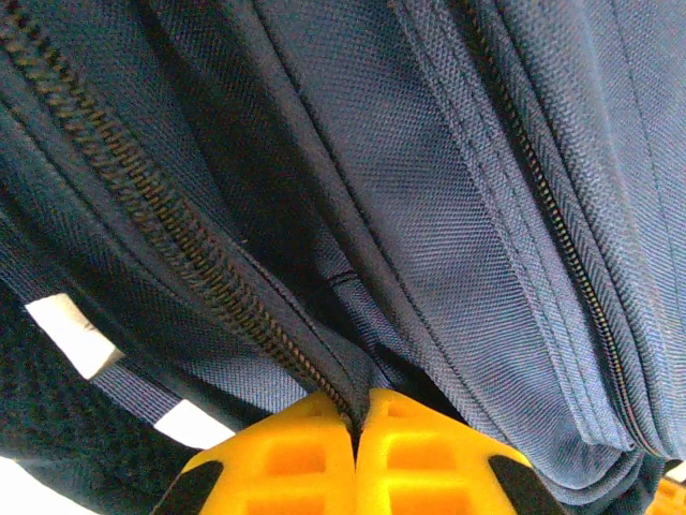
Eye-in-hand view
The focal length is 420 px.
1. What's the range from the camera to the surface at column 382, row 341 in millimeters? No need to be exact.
About 101 mm.
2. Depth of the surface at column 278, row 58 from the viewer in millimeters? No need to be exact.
About 73 mm.
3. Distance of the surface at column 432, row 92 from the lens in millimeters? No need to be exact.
About 80 mm.
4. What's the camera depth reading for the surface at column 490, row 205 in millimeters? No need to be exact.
About 89 mm.
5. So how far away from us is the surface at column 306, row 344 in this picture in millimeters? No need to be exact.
About 76 mm.
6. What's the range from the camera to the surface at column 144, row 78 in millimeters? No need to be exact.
About 77 mm.
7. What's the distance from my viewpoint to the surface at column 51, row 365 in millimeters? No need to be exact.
About 92 mm.
